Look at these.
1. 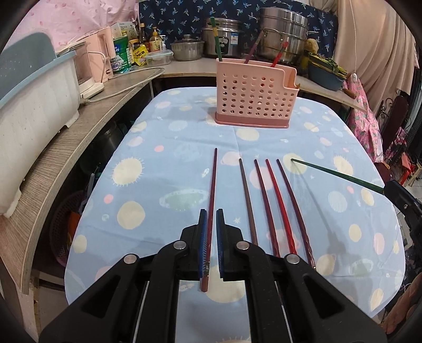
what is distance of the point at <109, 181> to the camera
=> 10.1 inches
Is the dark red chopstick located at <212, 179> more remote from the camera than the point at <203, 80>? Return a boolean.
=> false
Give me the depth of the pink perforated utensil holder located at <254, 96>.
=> 12.1 inches
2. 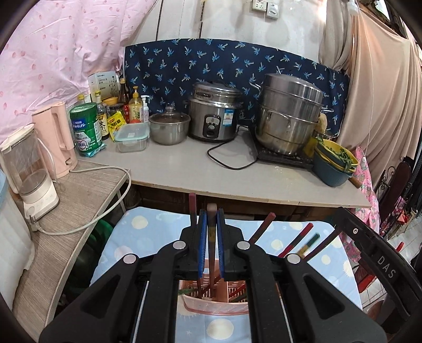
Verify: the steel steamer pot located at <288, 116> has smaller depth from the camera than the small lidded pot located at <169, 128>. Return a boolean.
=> true
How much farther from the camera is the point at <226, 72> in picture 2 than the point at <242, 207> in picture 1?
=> 21.7 inches
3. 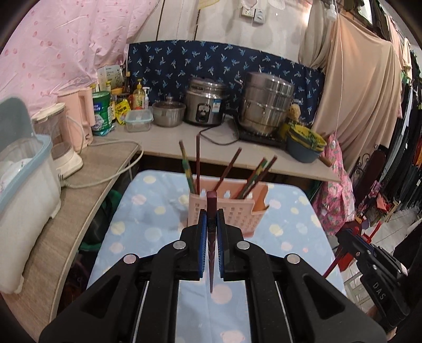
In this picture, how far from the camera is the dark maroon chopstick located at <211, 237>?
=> 4.8 inches
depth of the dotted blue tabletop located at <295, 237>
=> 16.6 inches
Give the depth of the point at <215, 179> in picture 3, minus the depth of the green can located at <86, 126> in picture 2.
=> -3.9 inches
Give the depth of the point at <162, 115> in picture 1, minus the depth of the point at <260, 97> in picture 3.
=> -12.4 inches
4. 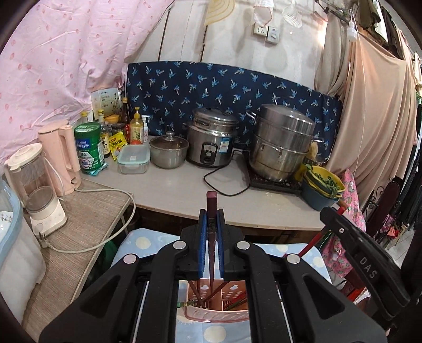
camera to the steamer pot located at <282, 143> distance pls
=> 24.1 inches
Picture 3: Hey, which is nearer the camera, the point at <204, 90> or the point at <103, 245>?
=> the point at <103, 245>
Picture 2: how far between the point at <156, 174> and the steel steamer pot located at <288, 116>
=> 20.2 inches
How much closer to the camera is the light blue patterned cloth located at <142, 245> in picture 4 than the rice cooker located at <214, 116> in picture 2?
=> 9.4 inches
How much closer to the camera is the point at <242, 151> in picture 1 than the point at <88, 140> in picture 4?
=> 7.6 inches
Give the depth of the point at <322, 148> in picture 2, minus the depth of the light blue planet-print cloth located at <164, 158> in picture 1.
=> 10.8 inches
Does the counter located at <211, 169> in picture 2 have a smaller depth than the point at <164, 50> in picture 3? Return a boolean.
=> true
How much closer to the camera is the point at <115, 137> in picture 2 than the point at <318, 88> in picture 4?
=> 12.0 inches
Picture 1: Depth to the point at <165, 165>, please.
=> 11.0 inches
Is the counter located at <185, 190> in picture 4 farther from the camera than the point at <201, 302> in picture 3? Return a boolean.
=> true
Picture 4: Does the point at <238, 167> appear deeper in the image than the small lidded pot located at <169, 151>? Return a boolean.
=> true
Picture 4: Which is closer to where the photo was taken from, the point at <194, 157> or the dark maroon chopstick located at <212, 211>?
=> the dark maroon chopstick located at <212, 211>
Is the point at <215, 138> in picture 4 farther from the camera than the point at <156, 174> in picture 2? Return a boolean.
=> true
